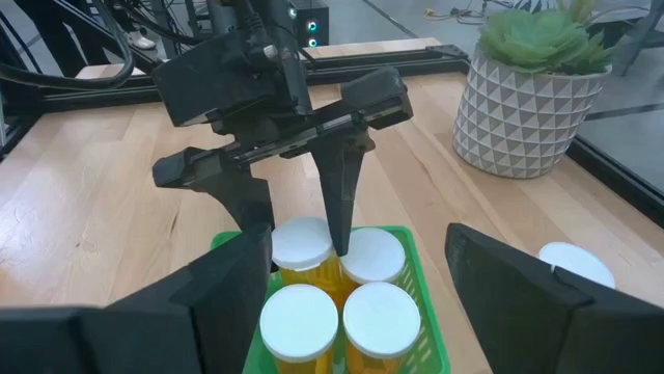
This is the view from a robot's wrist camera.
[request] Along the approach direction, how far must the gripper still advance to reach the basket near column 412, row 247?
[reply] 0.123 metres
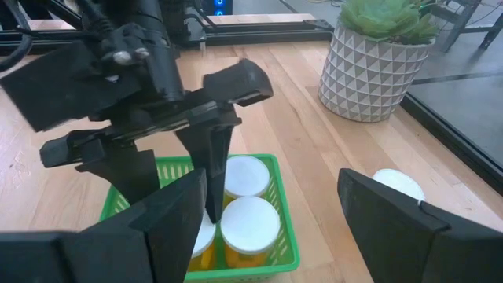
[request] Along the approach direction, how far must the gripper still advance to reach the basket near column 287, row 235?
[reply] 0.062 metres
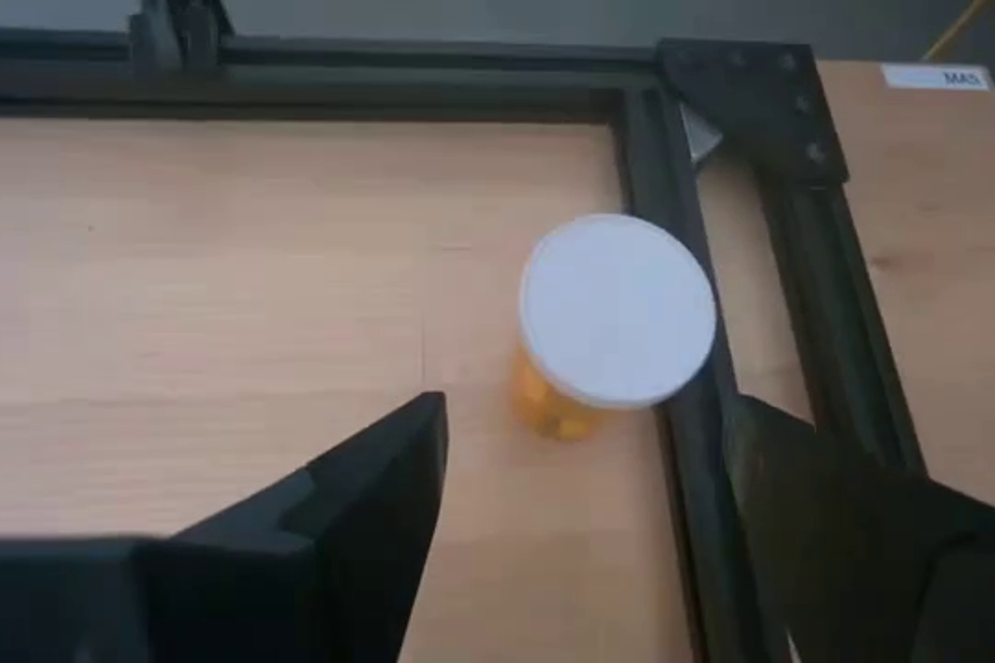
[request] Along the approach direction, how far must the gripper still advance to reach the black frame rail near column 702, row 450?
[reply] 0.056 metres
